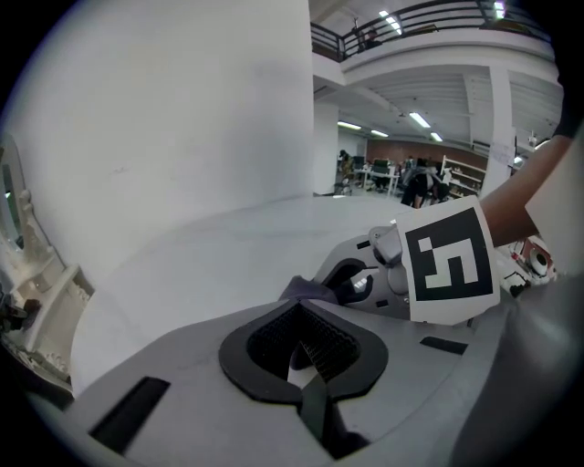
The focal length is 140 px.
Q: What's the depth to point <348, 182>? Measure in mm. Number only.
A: 4016
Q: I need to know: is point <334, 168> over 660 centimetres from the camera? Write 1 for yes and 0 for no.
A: 0
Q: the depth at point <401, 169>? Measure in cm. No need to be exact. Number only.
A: 389
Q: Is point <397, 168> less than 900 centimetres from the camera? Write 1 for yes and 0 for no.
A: 1
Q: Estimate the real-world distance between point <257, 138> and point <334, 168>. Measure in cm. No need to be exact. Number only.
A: 390
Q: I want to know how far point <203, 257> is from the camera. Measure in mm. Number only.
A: 295
